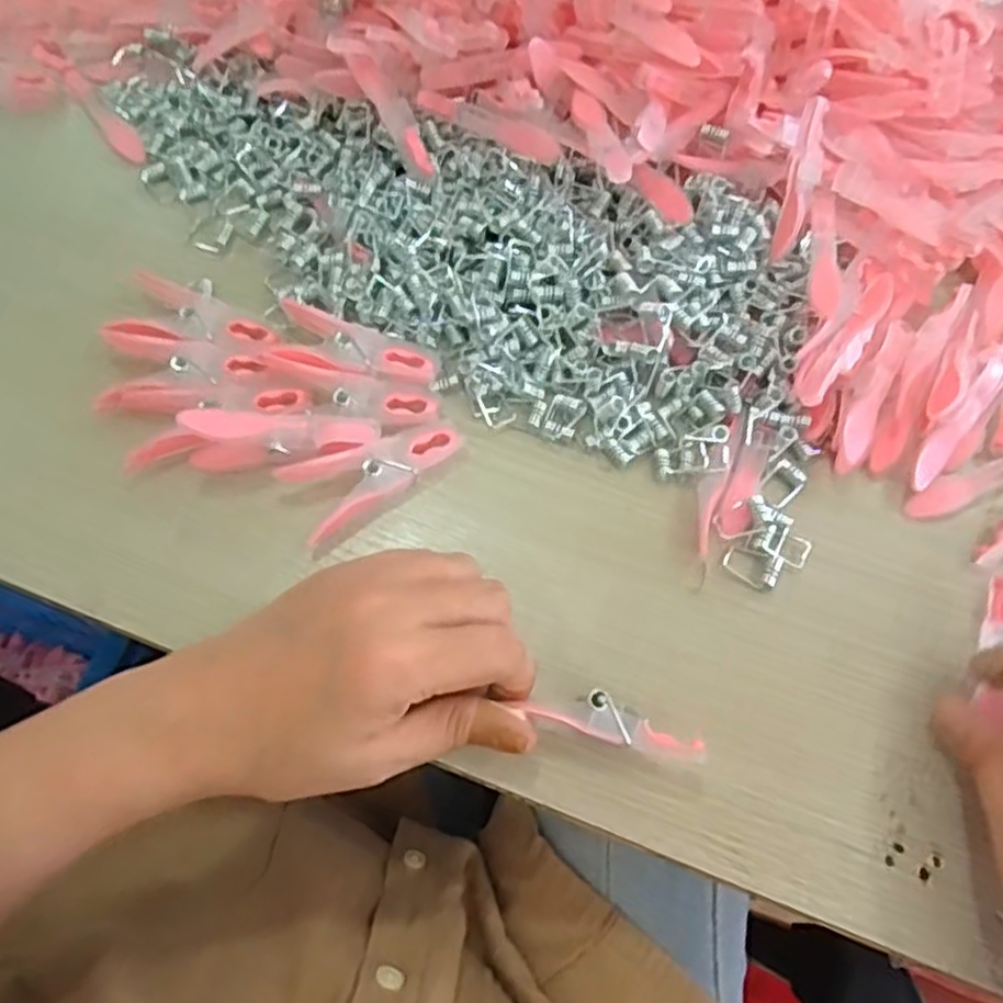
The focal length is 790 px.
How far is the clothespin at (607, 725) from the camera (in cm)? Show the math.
Edges: (524, 702), (701, 759)
Actual size ≈ 6.5 cm
Apparent size = sqrt((701 - 524)^2 + (759 - 702)^2) = 186 px
Distance from the camera = focal length * actual size / apparent size = 790 * 6.5 / 186 = 27.6 cm
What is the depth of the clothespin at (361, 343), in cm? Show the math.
Edges: (282, 311), (439, 371)
Actual size ≈ 7.6 cm
Apparent size = sqrt((439 - 282)^2 + (371 - 311)^2) = 168 px
Distance from the camera = focal length * actual size / apparent size = 790 * 7.6 / 168 = 35.7 cm
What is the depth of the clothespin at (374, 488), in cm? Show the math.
Edges: (274, 474), (460, 436)
Actual size ≈ 7.9 cm
Apparent size = sqrt((460 - 274)^2 + (474 - 436)^2) = 190 px
Distance from the camera = focal length * actual size / apparent size = 790 * 7.9 / 190 = 32.8 cm
